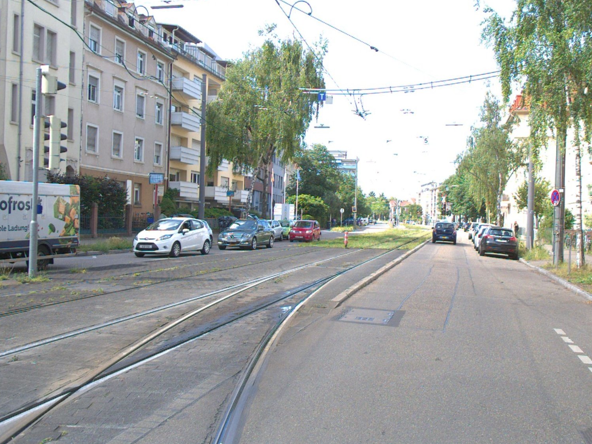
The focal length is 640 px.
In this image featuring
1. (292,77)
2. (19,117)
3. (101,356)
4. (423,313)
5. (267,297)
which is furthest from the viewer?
(292,77)

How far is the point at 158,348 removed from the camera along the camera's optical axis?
731 centimetres

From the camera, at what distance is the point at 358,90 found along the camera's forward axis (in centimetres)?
2594

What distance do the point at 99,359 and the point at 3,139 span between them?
2928 centimetres

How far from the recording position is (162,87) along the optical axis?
173 ft

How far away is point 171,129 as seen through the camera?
54.4m

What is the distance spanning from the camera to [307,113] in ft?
145

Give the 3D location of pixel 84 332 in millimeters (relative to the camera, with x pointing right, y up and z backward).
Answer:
(-2687, -1341, -8143)

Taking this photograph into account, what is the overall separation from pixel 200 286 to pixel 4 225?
5731 mm

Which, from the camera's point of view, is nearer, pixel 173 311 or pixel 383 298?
pixel 173 311

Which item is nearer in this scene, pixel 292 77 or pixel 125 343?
pixel 125 343

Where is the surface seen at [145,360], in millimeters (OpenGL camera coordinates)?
(-1574, -1388, -6715)

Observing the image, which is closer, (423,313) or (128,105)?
(423,313)

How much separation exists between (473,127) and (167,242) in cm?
4379

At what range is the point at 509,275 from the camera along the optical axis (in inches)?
762

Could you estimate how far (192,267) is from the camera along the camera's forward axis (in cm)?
1803

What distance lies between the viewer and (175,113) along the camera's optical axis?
5428 cm

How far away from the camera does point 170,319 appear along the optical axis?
916 centimetres

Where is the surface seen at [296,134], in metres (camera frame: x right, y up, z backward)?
(0.00, 5.75, -43.85)

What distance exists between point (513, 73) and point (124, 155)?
3361cm

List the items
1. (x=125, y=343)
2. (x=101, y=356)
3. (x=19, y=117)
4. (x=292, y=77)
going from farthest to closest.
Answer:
1. (x=292, y=77)
2. (x=19, y=117)
3. (x=125, y=343)
4. (x=101, y=356)

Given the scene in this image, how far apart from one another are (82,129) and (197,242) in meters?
20.3

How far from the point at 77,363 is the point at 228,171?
59.2 meters
